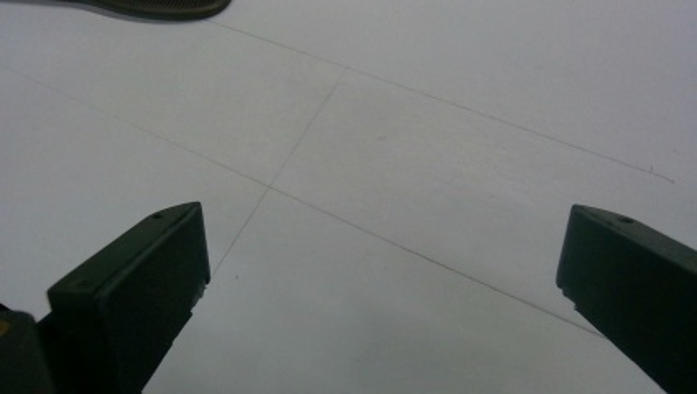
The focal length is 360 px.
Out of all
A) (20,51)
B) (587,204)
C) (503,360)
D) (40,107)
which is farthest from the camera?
(20,51)

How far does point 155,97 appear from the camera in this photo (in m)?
0.22

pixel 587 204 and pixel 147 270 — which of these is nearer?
pixel 147 270

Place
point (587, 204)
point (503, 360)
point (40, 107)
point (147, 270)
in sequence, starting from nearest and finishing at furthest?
point (147, 270) < point (503, 360) < point (587, 204) < point (40, 107)

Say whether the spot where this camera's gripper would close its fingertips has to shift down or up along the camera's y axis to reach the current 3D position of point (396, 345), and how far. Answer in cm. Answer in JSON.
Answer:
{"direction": "down", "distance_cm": 5.9}

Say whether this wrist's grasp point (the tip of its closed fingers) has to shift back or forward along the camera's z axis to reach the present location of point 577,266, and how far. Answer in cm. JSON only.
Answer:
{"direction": "back", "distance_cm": 2.9}

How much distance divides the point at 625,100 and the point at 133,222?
284 millimetres

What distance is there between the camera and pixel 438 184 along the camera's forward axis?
189mm

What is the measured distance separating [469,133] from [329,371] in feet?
0.47

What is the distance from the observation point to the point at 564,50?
225 mm

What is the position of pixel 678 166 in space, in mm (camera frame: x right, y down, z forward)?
(175, -16, 189)

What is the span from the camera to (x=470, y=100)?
0.692 ft

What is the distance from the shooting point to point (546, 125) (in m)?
0.20

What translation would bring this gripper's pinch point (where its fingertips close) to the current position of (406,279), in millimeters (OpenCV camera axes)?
(19, 33, 57)

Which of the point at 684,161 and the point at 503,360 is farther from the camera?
the point at 684,161

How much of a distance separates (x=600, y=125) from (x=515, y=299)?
0.12m

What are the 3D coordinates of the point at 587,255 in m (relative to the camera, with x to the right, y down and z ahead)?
(0.054, 0.013, 0.080)

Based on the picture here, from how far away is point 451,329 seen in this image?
15.9 cm

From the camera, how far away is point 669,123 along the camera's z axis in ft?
0.66

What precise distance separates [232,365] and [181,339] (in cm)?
2.7

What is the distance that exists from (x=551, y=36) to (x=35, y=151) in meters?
0.33

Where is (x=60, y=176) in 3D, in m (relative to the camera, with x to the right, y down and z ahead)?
(-0.163, -0.011, 0.200)

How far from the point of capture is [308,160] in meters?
0.20

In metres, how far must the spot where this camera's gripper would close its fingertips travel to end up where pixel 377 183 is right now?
0.08

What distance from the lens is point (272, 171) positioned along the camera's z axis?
196 mm

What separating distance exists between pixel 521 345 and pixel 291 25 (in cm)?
23.2

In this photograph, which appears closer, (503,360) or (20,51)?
(503,360)
